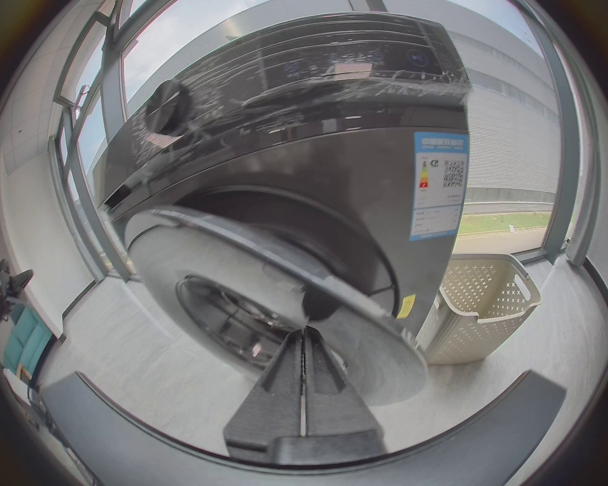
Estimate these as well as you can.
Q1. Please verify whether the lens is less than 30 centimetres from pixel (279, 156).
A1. yes

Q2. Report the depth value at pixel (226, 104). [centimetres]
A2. Close to 11.5 centimetres.

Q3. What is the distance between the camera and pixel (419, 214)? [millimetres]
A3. Estimated at 155 millimetres.

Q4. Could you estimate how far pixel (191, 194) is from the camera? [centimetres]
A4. Close to 17.4 centimetres.

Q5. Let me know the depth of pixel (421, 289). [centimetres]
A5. Close to 20.8 centimetres.

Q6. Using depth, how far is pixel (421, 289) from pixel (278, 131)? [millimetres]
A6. Looks like 271 millimetres.

